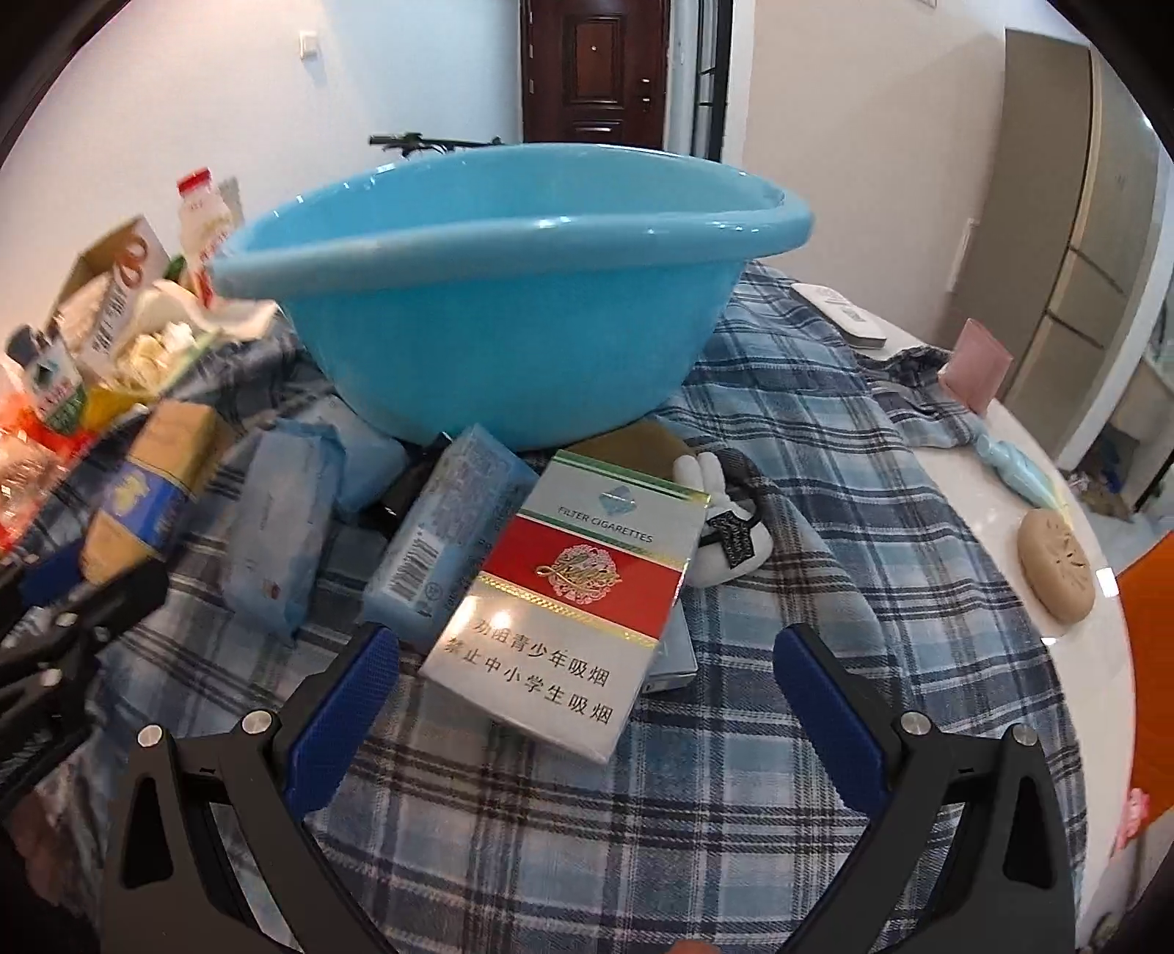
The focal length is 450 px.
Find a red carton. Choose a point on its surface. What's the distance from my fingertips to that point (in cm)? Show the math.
Where the fingertips would meet: pixel (590, 619), depth ≈ 12.9 cm
Red carton: pixel (566, 602), depth ≈ 11.9 cm
Ahead = object depth - fingertip depth = 11.9 - 12.9 = -1.0 cm
Right of the fingertips ≈ -0.7 cm
Down from the fingertips ≈ -0.8 cm
Straight-line distance = √(ahead² + right² + down²) = √((-1.0)² + (-0.7)² + (-0.8)²) = 1.5 cm
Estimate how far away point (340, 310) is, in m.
0.118
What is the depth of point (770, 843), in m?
0.104
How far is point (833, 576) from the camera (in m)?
0.154
